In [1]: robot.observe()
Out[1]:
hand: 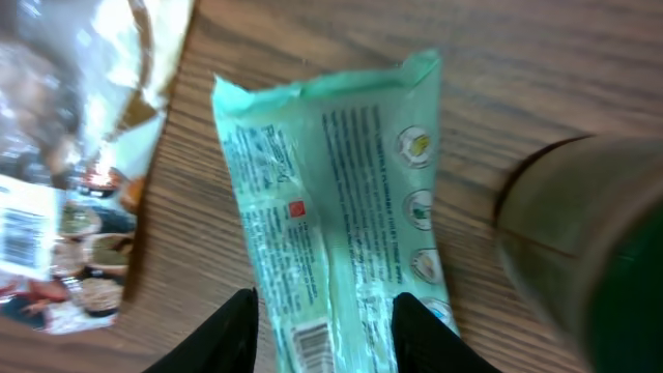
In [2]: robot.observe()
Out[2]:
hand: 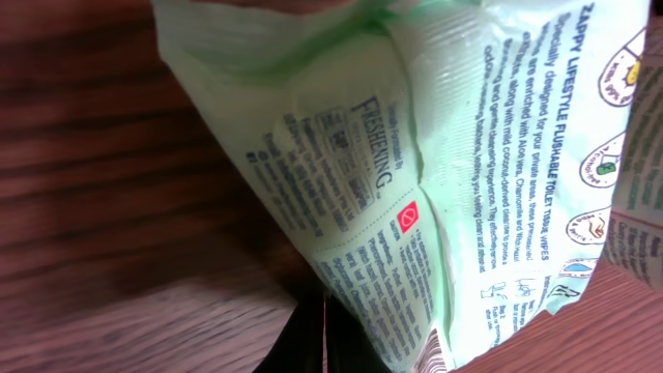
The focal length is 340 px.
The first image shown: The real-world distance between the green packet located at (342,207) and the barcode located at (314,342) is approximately two inches.
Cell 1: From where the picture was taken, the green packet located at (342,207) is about four inches away.
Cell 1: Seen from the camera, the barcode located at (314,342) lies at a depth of five inches.
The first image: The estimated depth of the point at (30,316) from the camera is five inches.
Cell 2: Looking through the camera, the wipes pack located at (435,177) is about three inches away.
